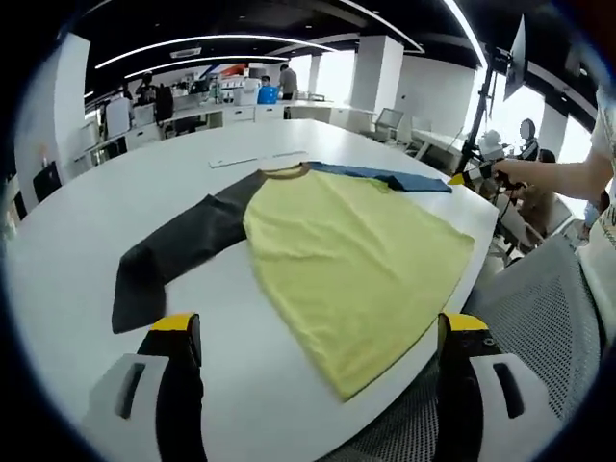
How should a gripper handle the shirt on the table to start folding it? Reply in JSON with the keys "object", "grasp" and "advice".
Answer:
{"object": "shirt", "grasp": "pinch the edge of a sleeve or the hem", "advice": "lift the fabric gently, fold it over the body and smooth out any creases"}
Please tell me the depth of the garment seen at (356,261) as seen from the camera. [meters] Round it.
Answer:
Roughly 0.26 m.
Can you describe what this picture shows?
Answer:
A long-sleeved shirt with a yellow-green body, one dark grey sleeve and one blue sleeve lies spread on a white table in an office, with gripper jaws in the foreground and people in the background.
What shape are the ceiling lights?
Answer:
Long, thin strips
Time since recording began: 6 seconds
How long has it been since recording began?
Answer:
6 seconds
